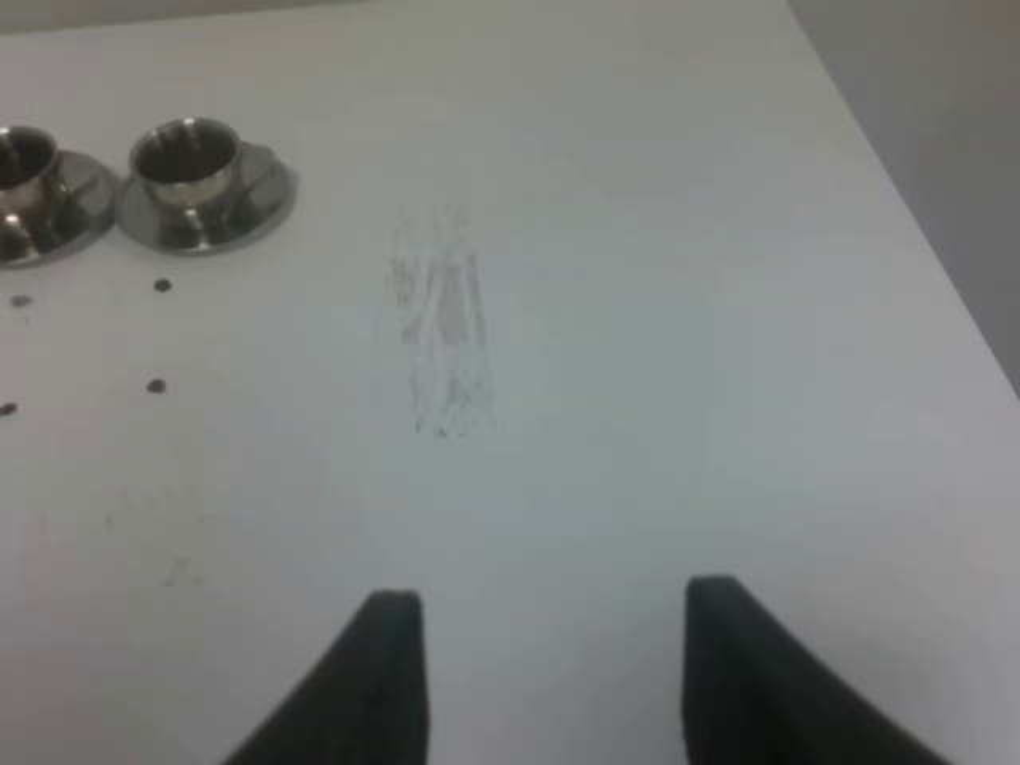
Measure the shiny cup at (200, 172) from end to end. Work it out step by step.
Real size ~ 5.5 cm
Edge pixels: (134, 172), (239, 172)
Apparent size = 239 - 134 = 105 px
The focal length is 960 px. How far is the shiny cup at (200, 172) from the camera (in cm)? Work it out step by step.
Distance from the camera = focal length * real size / apparent size = 960 * 5.5 / 105 = 50.3 cm
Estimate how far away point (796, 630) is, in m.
0.38
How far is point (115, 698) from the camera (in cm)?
35.9
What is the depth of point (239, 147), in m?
0.52
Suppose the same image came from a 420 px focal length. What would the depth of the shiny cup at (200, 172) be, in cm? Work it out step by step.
Distance from the camera = focal length * real size / apparent size = 420 * 5.5 / 105 = 22.0 cm
